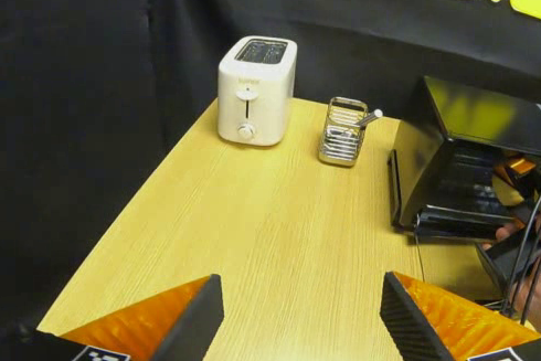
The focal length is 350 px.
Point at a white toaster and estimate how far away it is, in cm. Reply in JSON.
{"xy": [258, 62], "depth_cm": 58.3}
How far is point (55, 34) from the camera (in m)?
0.53
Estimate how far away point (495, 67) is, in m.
0.80
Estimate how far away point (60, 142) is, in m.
0.63
